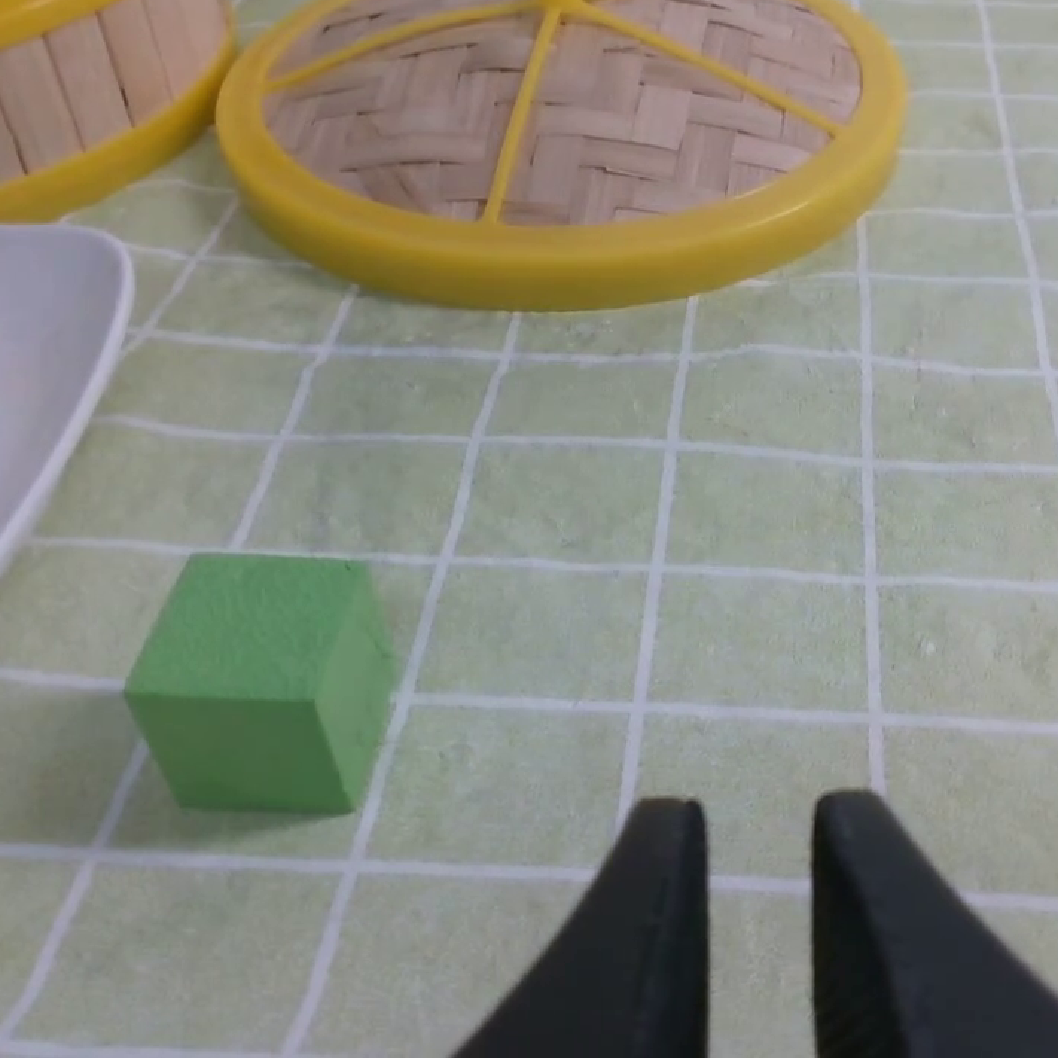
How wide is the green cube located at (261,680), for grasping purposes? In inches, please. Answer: 2.0 in
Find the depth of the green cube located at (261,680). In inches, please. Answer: 9.4 in
